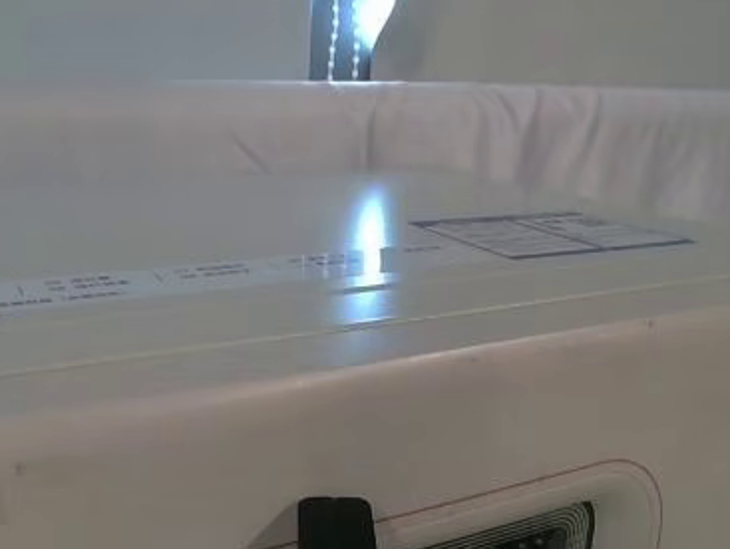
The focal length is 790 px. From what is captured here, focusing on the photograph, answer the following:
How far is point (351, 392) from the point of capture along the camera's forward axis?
174 millimetres

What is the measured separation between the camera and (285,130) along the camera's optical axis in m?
0.507

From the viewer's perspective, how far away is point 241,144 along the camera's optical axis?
493 mm

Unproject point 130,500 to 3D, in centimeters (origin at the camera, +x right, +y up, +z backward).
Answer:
(-4.6, -4.4, -15.1)

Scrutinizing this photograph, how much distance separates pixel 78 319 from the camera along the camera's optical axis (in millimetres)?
194

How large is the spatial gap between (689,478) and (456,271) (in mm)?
90

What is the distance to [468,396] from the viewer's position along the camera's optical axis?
0.191 metres

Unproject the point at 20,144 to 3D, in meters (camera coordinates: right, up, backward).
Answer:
(-0.192, 0.073, -0.421)

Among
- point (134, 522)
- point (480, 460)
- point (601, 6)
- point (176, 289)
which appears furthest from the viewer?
point (601, 6)

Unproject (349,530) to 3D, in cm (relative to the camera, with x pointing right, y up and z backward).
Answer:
(-0.4, -5.4, -17.0)

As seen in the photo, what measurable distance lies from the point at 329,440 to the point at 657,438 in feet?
0.348

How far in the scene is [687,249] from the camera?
306 millimetres

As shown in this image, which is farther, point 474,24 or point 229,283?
point 474,24

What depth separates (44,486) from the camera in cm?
14.2

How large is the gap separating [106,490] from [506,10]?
77.4 cm

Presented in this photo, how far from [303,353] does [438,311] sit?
0.049 metres

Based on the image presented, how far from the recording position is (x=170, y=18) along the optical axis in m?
0.692

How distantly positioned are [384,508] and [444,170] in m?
0.382

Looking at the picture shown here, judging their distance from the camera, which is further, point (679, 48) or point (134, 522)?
point (679, 48)

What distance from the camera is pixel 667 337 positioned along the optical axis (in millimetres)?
223

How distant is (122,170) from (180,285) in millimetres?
252

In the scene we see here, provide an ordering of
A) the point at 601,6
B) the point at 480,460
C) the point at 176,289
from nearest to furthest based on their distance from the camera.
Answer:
1. the point at 480,460
2. the point at 176,289
3. the point at 601,6

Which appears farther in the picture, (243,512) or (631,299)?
(631,299)
